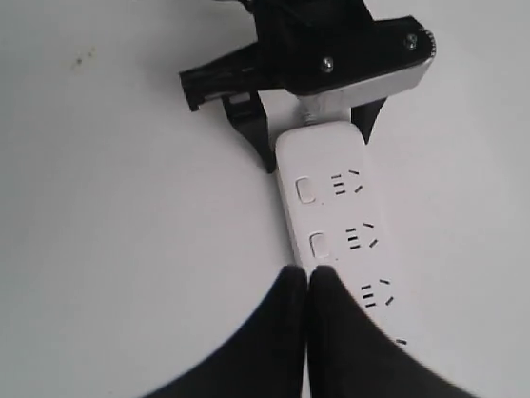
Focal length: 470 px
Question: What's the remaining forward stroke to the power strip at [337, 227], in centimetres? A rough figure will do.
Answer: ~21 centimetres.

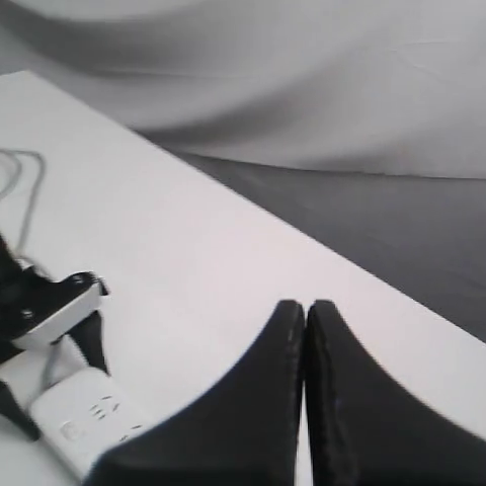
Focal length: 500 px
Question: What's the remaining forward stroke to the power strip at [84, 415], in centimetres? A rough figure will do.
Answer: ~26 centimetres.

